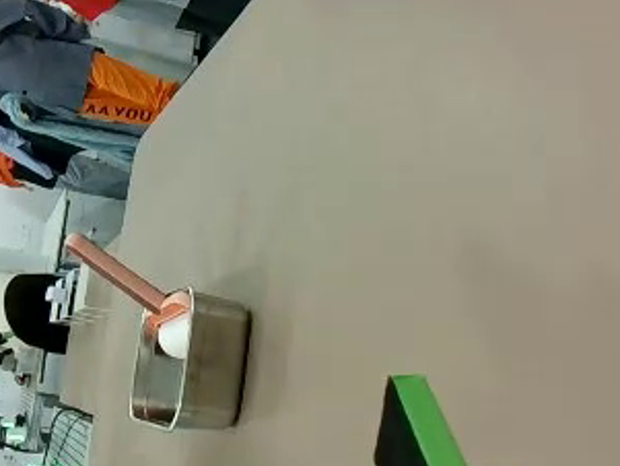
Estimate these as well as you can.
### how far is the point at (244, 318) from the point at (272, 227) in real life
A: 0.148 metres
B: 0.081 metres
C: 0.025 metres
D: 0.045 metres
B

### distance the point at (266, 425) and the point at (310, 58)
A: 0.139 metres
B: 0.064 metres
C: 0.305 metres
C

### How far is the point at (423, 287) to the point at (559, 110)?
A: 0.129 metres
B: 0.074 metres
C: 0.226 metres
A

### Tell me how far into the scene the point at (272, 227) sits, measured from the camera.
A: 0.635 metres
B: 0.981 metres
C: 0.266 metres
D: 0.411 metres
A

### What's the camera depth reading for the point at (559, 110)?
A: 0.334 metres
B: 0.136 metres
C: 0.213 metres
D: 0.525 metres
A

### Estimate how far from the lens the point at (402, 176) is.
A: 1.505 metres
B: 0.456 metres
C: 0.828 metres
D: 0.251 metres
B

